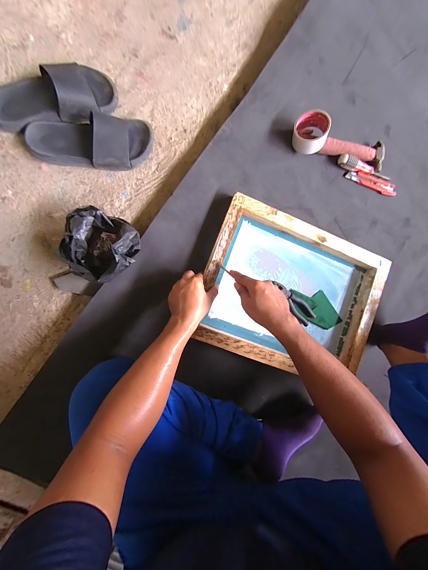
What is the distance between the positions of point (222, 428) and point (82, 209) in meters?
0.584

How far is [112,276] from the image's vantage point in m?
0.434

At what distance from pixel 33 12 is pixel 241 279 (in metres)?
0.780

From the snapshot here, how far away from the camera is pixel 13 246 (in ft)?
1.625

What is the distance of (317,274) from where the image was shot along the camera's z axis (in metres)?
0.570

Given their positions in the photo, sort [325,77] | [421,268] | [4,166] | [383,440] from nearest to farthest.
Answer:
[383,440]
[4,166]
[325,77]
[421,268]

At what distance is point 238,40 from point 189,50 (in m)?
0.136

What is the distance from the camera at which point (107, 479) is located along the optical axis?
258 mm

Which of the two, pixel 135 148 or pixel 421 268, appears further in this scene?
pixel 421 268

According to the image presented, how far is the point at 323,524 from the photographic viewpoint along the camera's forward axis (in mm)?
335

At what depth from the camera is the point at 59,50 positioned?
48.8 cm

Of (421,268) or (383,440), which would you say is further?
(421,268)

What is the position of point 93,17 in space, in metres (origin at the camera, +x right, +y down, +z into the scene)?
(-0.291, -0.650, 0.498)

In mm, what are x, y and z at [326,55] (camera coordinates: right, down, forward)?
(291, -592, 530)

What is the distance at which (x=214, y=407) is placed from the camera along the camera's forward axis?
1.631ft

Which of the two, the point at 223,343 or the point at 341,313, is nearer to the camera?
the point at 223,343

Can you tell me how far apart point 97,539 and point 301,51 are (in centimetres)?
96.8

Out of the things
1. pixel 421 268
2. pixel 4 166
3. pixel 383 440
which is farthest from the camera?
pixel 421 268

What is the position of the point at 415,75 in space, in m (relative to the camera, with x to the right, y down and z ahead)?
(0.551, -0.574, 0.561)

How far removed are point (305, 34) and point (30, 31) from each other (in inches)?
25.80

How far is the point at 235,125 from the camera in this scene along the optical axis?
20.54 inches

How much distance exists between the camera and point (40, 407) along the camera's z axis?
473 mm

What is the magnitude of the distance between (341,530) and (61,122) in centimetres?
94.4
